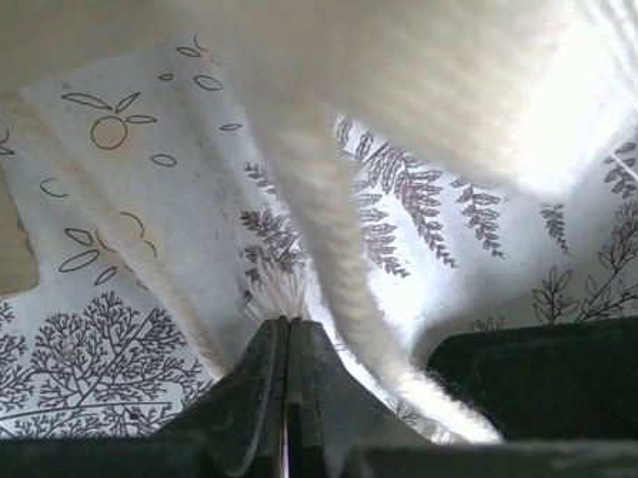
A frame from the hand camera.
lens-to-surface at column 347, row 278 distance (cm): 15
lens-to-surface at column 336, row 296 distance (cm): 15
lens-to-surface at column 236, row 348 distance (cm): 15
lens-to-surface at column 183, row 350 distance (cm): 15
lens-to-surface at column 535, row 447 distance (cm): 3
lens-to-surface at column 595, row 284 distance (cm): 16
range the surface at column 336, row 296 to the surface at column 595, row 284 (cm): 7
